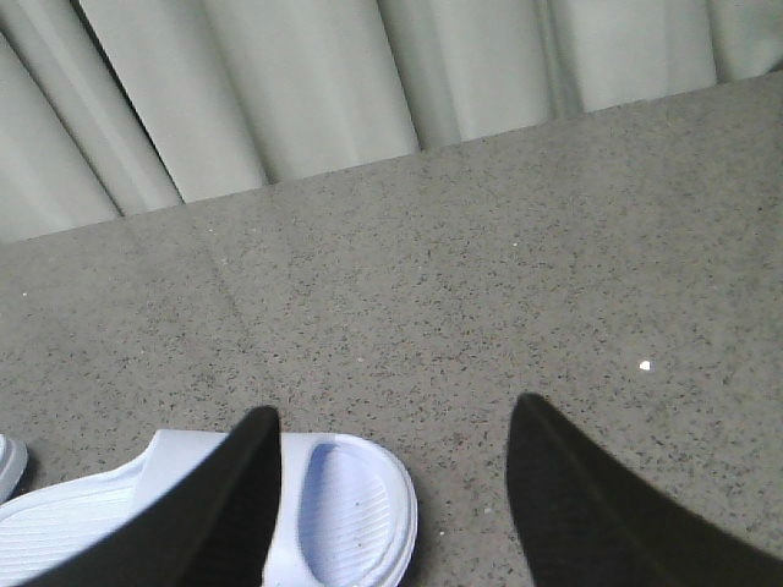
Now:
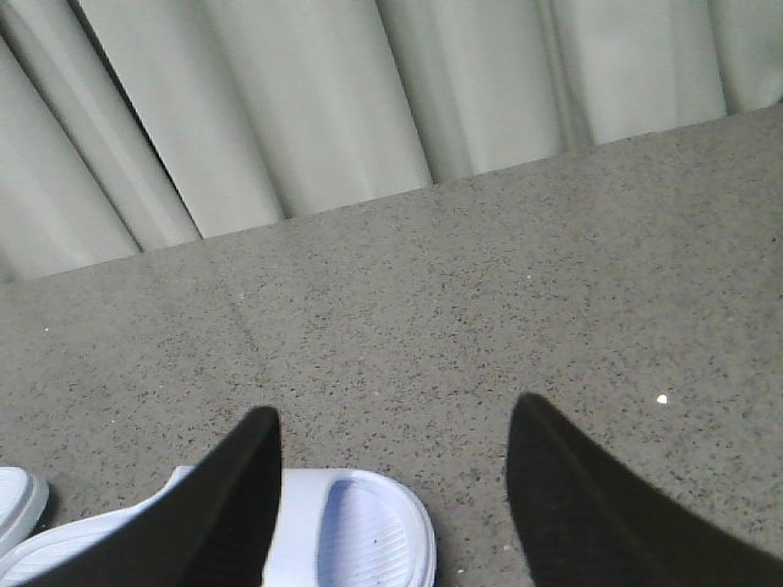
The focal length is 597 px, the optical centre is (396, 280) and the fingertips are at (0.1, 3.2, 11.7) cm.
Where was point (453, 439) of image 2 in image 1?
[436, 405]
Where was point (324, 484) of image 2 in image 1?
[307, 448]
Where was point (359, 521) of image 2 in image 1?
[341, 484]
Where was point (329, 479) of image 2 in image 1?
[312, 443]
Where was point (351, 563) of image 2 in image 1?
[333, 525]
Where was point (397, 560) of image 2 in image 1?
[378, 522]
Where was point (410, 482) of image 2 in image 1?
[393, 446]
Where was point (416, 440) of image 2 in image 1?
[400, 406]
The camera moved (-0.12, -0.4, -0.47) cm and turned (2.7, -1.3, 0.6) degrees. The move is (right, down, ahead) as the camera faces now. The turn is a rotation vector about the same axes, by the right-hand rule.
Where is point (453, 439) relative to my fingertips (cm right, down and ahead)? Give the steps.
Match in image 1: (436, 405)
Lens distortion: small
With the camera's turn undone = (436, 405) rotated by (-2.7, 1.3, -0.6) degrees = (452, 434)
Disparity in y = 434 - 439 = -5 px, too small to triangulate
Depth ≈ 34.2 cm
Right of the camera = (x - centre x) · depth / focal length = (453 - 396) · 34.2 / 597 = 3.3 cm
Down from the camera = (y - centre y) · depth / focal length = (439 - 280) · 34.2 / 597 = 9.1 cm
From the fingertips = (right, down, depth) - fingertips = (3.3, 9.1, 34.2) - (0.1, 3.2, 11.7) = (3.2, 5.9, 22.5) cm
Between the fingers? no
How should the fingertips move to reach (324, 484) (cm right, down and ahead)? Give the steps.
Match in image 1: (307, 448)
Lens distortion: small
With the camera's turn undone = (307, 448) rotated by (-2.7, 1.3, -0.6) degrees = (322, 479)
Disparity in y = 479 - 484 = -5 px, too small to triangulate
Depth ≈ 29.5 cm
Right of the camera = (x - centre x) · depth / focal length = (324 - 396) · 29.5 / 597 = -3.6 cm
Down from the camera = (y - centre y) · depth / focal length = (484 - 280) · 29.5 / 597 = 10.1 cm
From the fingertips = (right, down, depth) - fingertips = (-3.6, 10.1, 29.5) - (0.1, 3.2, 11.7) = (-3.7, 6.9, 17.8) cm
Between the fingers? no
